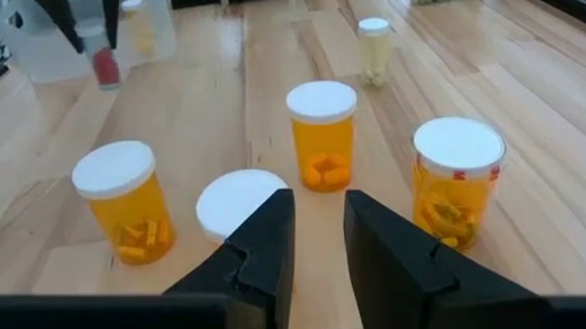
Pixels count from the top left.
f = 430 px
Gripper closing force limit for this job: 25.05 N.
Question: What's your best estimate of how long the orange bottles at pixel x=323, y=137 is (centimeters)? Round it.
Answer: 8

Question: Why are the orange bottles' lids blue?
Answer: They aren't blue; they're white.

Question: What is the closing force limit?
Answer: The gripper closing force limit is 25.05 N.

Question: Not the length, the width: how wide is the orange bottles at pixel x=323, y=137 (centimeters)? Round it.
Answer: 4

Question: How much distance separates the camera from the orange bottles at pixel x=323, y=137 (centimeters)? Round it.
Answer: 27

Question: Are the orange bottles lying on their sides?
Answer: No, they're upright.

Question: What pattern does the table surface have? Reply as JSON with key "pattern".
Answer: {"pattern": "wood grain"}

